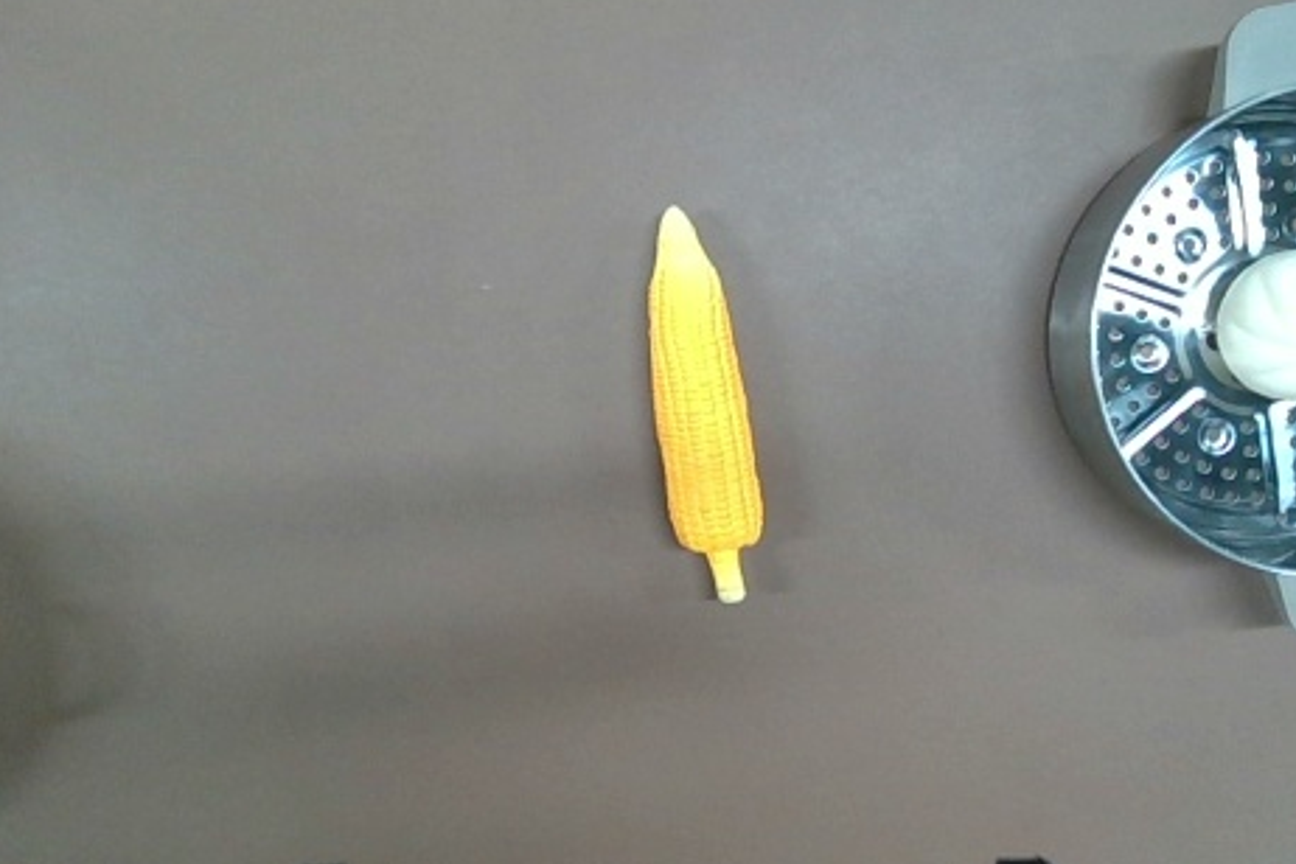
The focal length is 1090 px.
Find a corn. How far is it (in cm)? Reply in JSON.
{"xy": [697, 382], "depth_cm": 55.6}
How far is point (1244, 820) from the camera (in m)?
0.636
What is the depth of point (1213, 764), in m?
0.631
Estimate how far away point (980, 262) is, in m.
0.585
